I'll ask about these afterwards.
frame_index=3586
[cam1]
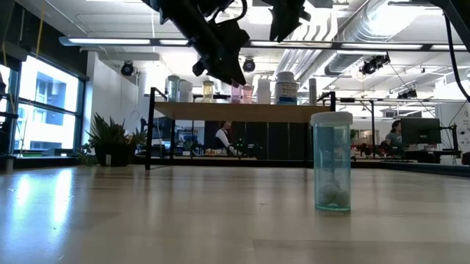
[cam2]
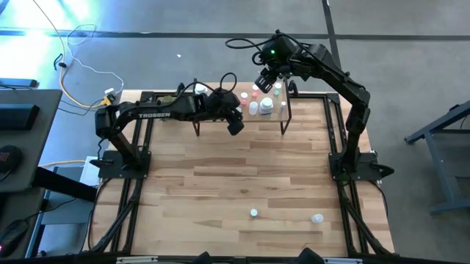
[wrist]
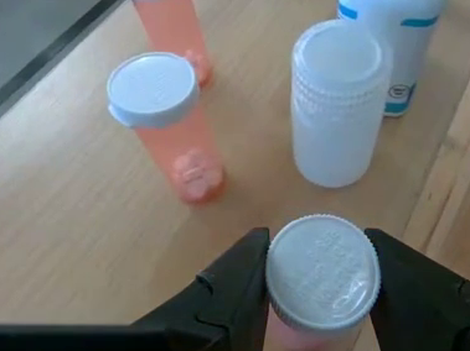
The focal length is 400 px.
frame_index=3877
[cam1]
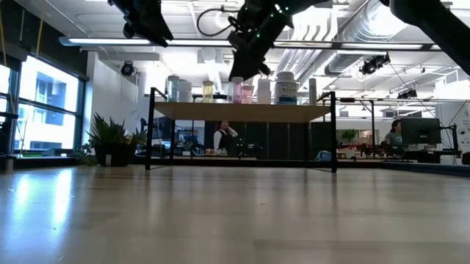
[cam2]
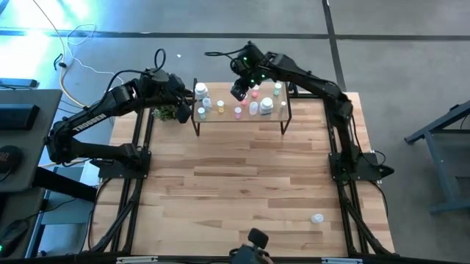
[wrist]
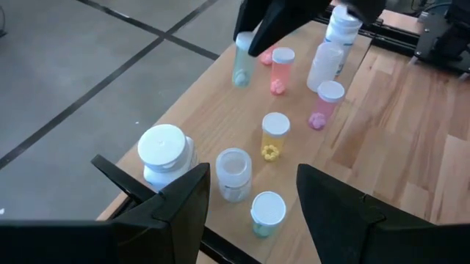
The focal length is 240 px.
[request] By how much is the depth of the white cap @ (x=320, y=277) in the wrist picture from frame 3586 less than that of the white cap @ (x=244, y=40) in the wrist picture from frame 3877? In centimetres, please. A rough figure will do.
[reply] 15cm.
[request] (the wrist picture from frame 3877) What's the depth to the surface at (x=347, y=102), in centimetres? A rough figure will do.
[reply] 51cm.
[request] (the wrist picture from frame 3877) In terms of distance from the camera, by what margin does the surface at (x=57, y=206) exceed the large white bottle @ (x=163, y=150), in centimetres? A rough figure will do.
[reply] 106cm.
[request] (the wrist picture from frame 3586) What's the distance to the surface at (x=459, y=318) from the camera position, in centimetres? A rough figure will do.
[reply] 6cm.
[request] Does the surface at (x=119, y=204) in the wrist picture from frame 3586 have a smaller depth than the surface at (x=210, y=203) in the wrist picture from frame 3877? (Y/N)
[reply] Y.
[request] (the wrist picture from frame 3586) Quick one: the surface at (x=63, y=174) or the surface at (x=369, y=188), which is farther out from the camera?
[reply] The surface at (x=63, y=174).
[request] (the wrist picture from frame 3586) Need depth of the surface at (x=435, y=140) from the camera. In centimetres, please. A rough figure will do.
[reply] 17cm.
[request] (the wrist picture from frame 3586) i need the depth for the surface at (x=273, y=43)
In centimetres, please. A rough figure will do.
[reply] 21cm.
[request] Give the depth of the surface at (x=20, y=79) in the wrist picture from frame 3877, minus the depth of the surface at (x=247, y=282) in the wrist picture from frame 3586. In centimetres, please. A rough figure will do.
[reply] 171cm.
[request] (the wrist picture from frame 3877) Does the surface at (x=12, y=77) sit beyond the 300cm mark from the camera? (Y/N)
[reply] N.
